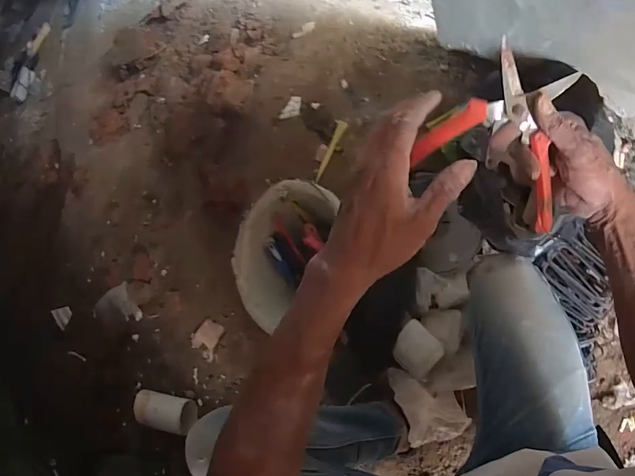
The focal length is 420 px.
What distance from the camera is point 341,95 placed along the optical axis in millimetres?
911

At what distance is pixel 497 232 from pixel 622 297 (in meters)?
0.21

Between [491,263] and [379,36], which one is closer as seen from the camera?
[491,263]

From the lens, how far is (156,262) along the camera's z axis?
3.408 feet

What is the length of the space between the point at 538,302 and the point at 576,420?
0.18 m

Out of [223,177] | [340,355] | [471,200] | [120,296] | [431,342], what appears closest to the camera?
[471,200]

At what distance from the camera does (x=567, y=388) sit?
0.46 metres

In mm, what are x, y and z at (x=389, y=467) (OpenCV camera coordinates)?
(117, 475, 777)

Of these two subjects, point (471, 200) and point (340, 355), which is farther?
point (340, 355)

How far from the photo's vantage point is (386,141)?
1.002ft

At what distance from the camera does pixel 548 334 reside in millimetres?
487

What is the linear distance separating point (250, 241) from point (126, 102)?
774 millimetres

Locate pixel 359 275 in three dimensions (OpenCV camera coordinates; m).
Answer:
(0.031, 0.027, 0.309)

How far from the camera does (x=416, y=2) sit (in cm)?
92.9

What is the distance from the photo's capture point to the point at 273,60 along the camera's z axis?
3.333 feet

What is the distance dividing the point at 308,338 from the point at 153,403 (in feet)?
2.47

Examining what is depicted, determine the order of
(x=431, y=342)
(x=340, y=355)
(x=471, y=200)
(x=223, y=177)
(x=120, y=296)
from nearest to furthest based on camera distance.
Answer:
1. (x=471, y=200)
2. (x=431, y=342)
3. (x=340, y=355)
4. (x=223, y=177)
5. (x=120, y=296)

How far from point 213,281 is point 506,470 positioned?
29.26 inches

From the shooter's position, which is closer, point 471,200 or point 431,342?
point 471,200

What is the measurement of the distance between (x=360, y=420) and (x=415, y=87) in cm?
64.0

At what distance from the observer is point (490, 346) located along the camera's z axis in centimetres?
53.2

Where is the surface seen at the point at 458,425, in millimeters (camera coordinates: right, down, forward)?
(230, 340, 674)

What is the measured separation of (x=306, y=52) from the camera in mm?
989
